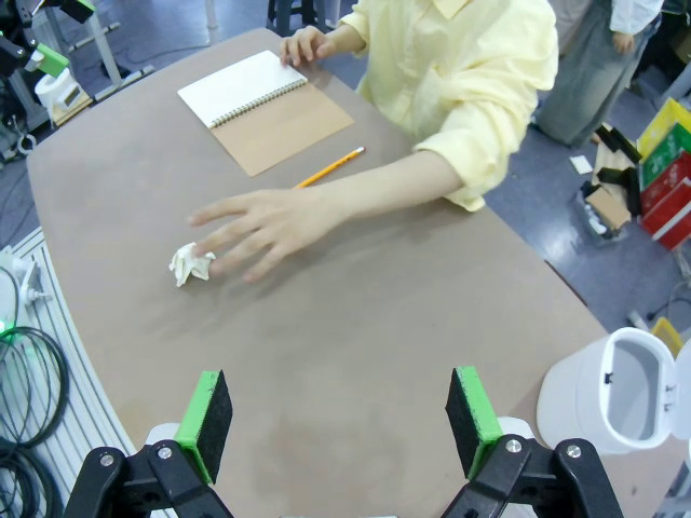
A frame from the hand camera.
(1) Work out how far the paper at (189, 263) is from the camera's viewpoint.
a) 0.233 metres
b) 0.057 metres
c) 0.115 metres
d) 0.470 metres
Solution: d)
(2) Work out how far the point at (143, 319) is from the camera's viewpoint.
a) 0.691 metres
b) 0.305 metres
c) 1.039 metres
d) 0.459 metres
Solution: d)
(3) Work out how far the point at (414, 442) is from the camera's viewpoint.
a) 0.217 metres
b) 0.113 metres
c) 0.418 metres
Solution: c)
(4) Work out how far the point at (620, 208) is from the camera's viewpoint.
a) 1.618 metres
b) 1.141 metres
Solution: a)
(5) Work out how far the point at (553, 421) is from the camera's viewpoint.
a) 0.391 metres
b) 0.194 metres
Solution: a)
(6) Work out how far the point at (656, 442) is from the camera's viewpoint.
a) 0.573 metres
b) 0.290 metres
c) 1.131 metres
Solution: b)
